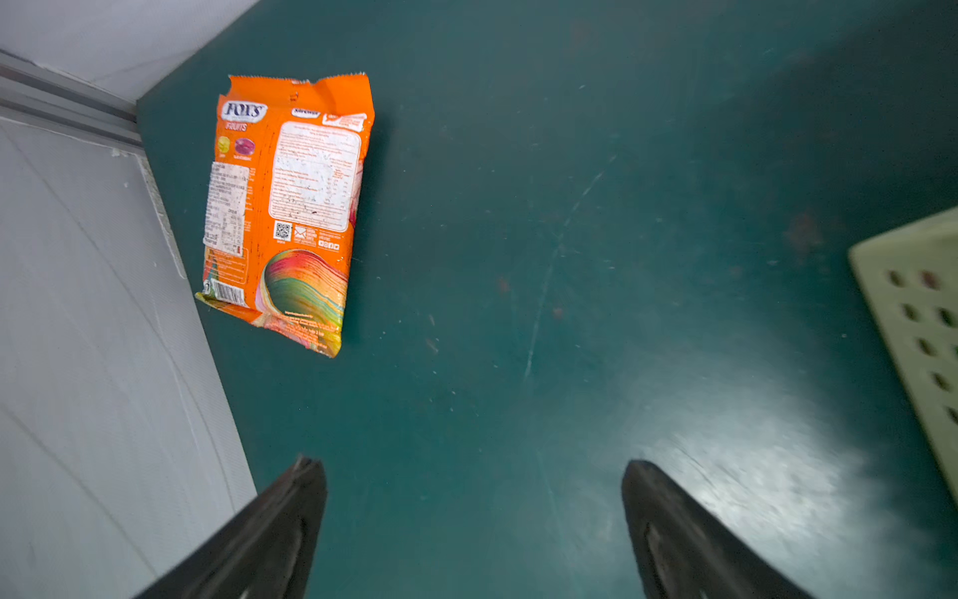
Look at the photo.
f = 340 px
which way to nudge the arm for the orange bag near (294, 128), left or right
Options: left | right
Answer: left
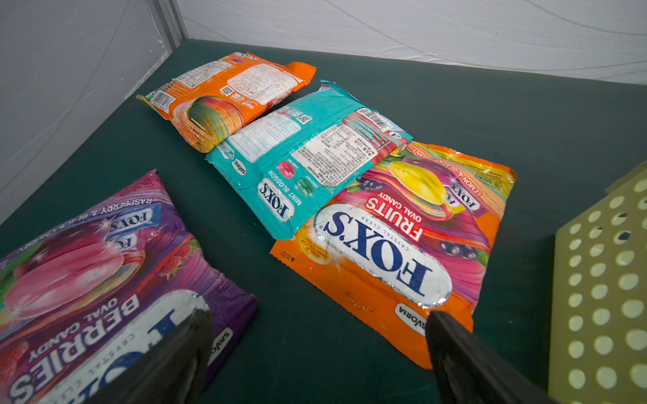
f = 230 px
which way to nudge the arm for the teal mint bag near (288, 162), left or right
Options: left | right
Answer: left
